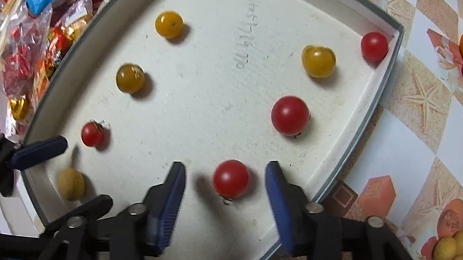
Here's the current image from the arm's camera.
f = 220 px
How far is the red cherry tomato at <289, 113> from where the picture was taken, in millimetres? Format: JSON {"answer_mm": 116}
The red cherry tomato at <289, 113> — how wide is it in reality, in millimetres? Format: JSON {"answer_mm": 22}
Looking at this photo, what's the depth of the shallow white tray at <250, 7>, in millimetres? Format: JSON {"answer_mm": 159}
